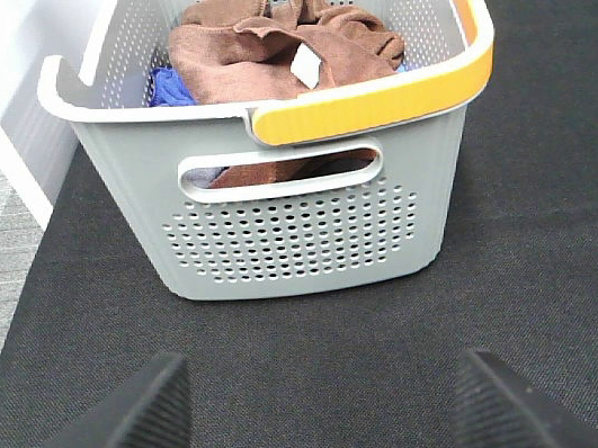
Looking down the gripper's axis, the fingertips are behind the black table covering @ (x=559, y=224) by 33.7 cm.
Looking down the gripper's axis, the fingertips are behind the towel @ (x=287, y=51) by 44.5 cm.
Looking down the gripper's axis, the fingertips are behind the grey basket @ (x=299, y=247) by 26.1 cm.
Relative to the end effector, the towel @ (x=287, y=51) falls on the left.
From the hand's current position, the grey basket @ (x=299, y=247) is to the left.
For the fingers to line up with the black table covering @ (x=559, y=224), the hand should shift 20.4 cm to the right.
